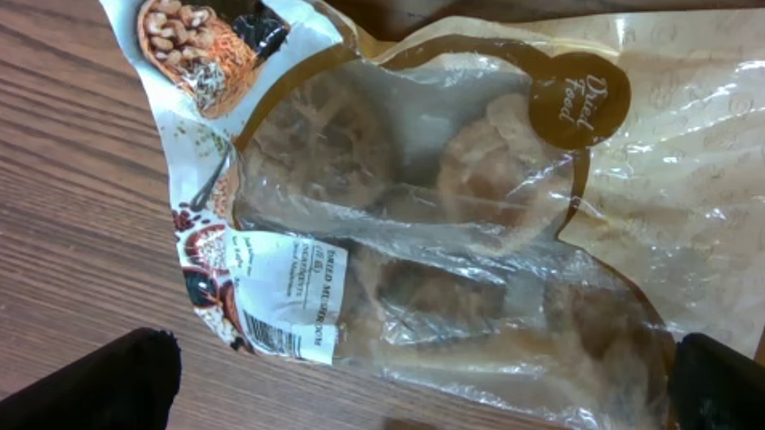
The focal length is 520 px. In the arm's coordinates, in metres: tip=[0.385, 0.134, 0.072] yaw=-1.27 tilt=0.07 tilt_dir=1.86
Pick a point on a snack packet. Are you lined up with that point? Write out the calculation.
Snack packet: at (488, 201)
Where the gripper would land: (439, 223)
Offset right in the picture ≈ 0.012 m
Offset up in the picture ≈ 0.008 m
Picture right, in the arm's axes = (cos(yaw), sin(yaw)) = (cos(-1.27), sin(-1.27)) = (0.296, -0.955)
Picture up, in the arm's axes = (-sin(yaw), cos(yaw)) = (0.955, 0.296)
Move = offset right × picture right + offset up × picture up = 0.012 × (0.296, -0.955) + 0.008 × (0.955, 0.296) = (0.011, -0.009) m
Target = tip + move = (0.385, 0.134) + (0.011, -0.009) = (0.396, 0.125) m
Length of the move = √(0.011² + (-0.009)²) = 0.014 m
Lined up (within 0.02 m)? 0.014 < 0.02, so yes
